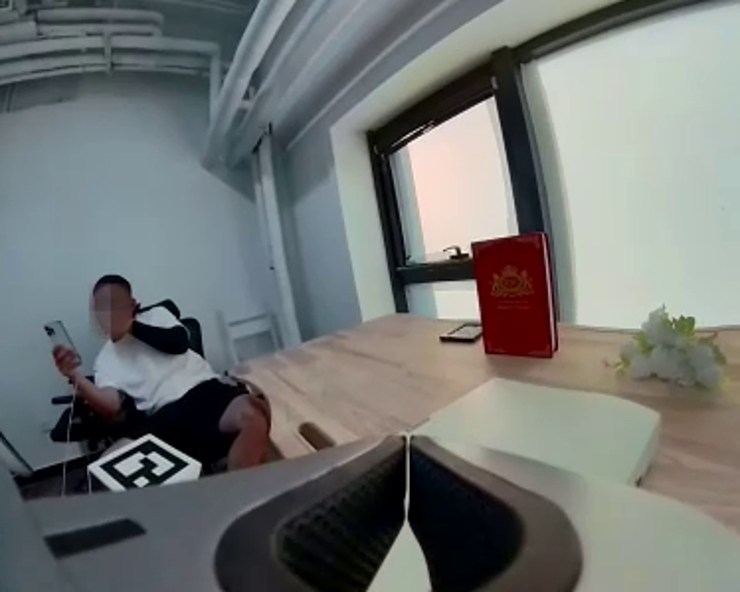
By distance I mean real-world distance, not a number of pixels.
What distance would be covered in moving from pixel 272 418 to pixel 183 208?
2109 mm

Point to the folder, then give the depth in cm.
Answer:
[549,430], 27.1 cm

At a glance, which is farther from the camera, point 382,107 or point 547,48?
point 382,107

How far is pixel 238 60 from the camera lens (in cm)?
108.3

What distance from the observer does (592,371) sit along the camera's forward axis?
1.495ft

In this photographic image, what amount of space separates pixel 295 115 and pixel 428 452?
2.12 m

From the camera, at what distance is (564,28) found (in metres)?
0.72

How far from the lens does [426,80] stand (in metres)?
1.16

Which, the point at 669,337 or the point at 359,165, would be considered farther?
the point at 359,165

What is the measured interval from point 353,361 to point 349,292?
90.5 cm

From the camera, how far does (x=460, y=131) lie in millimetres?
1270

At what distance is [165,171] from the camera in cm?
196.4

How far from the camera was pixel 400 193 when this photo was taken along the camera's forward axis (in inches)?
66.15

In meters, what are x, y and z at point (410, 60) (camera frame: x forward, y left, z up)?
(1.012, -0.143, 0.962)

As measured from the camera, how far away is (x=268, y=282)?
88.04 inches

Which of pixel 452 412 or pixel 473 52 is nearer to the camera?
pixel 452 412

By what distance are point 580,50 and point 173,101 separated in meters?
2.72

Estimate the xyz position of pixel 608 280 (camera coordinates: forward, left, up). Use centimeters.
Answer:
(91.1, -88.9, 5.3)
